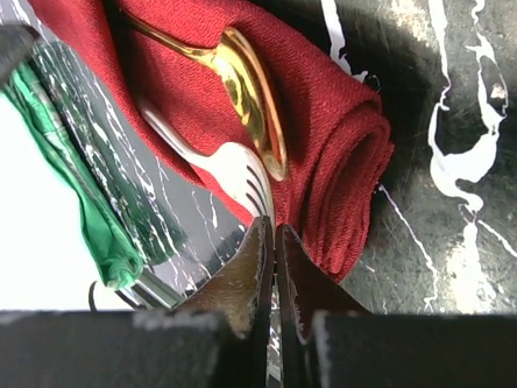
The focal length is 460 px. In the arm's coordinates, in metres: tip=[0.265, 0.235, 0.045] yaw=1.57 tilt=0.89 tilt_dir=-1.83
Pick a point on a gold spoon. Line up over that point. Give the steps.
Gold spoon: at (233, 60)
Spot straight below the gripper: (297, 218)
Offset right in the image ≈ -0.034 m
Offset up in the image ≈ 0.044 m
Image right, in the arm's axes = (cos(yaw), sin(yaw)) = (cos(1.57), sin(1.57)) = (0.001, 1.000)
Image up, in the arm's axes = (-sin(yaw), cos(yaw)) = (-1.000, 0.001)
Move = offset right × image right + offset up × image up = -0.034 × (0.001, 1.000) + 0.044 × (-1.000, 0.001) = (-0.044, -0.034) m
Goal = tip + move = (0.265, 0.235) + (-0.044, -0.034) = (0.221, 0.201) m
Distance to move = √((-0.044)² + (-0.034)²) = 0.056 m
Lined up before the move (within 0.02 m)? 0.056 ≥ 0.02, so no
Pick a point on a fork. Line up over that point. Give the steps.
Fork: at (238, 170)
Spot straight below the gripper: (297, 218)
Offset right in the image ≈ -0.035 m
Offset up in the image ≈ -0.001 m
Image right, in the arm's axes = (cos(yaw), sin(yaw)) = (cos(1.57), sin(1.57)) = (0.001, 1.000)
Image up, in the arm's axes = (-sin(yaw), cos(yaw)) = (-1.000, 0.001)
Move = offset right × image right + offset up × image up = -0.035 × (0.001, 1.000) + (-0.001) × (-1.000, 0.001) = (0.001, -0.035) m
Goal = tip + move = (0.265, 0.235) + (0.001, -0.035) = (0.266, 0.200) m
Distance to move = √(0.001² + (-0.035)²) = 0.035 m
Lined up before the move (within 0.02 m)? 0.035 ≥ 0.02, so no
